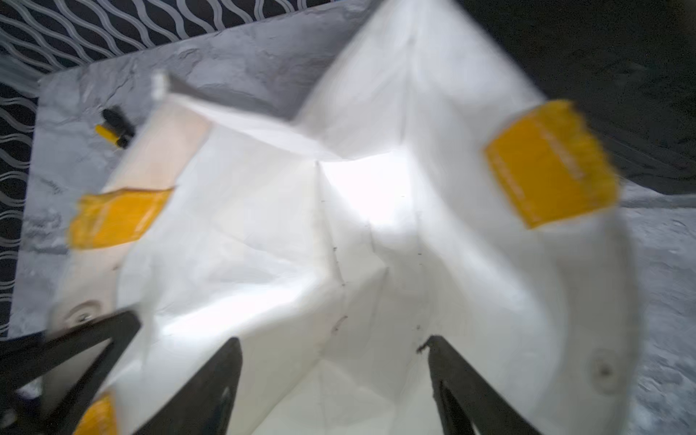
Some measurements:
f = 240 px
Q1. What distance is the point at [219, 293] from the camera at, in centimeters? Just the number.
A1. 24.1

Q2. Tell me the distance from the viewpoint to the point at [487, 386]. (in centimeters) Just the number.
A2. 7.0

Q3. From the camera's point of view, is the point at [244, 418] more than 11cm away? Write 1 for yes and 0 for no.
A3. 1

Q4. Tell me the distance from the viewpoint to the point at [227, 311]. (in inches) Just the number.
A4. 9.8

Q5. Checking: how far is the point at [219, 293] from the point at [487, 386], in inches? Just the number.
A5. 9.3

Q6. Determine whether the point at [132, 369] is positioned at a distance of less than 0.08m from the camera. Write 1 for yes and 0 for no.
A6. 0

